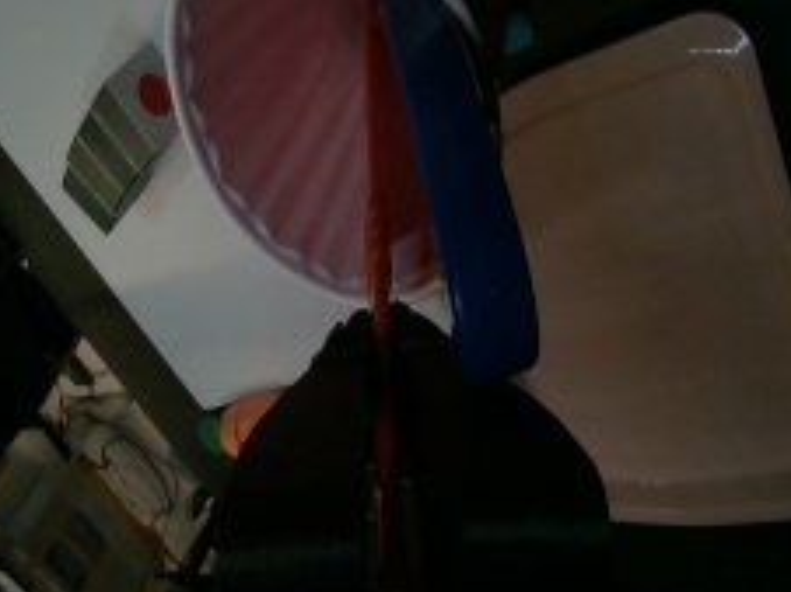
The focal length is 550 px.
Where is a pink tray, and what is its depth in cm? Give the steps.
Location: (656, 211)
Opposite edges: (636, 35), (682, 523)
Size in pixels = √((682 − 636)² + (523 − 35)²) = 490 px
True size ≈ 21.9 cm
Distance from the camera = focal length × true size ÷ size in pixels = 550 × 21.9 ÷ 490 = 24.6 cm
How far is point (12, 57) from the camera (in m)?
0.365
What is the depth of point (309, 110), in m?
0.216
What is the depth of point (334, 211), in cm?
20.4
